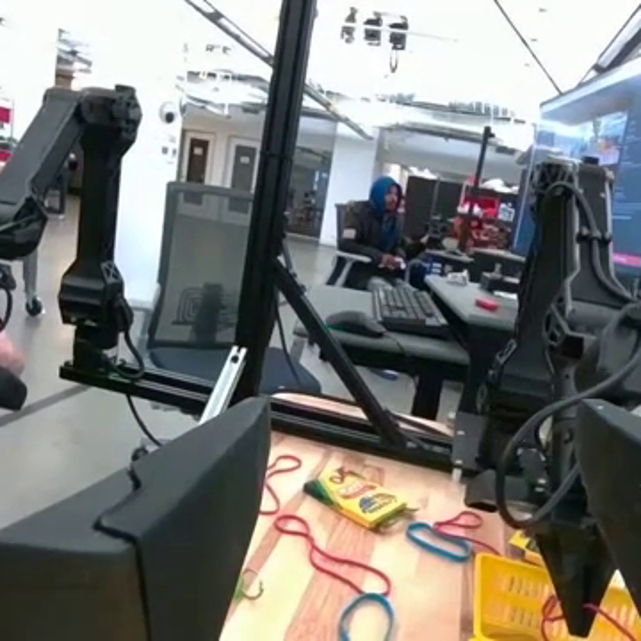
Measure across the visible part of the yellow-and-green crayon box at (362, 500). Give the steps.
Real size: about 10.2 cm
Opposite edges: (317, 478), (395, 517)
Size in the image = sqrt((395 - 317)^2 + (517 - 478)^2) = 87 px
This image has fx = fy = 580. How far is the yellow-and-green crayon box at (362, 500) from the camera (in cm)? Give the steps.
Distance from the camera = focal length * real size / size in the image = 580 * 10.2 / 87 = 68.0 cm
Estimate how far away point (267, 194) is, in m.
0.747
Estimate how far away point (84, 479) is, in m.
2.137
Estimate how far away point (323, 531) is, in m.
0.589
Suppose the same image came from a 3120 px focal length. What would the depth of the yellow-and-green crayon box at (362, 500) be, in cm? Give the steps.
Distance from the camera = focal length * real size / size in the image = 3120 * 10.2 / 87 = 365.8 cm
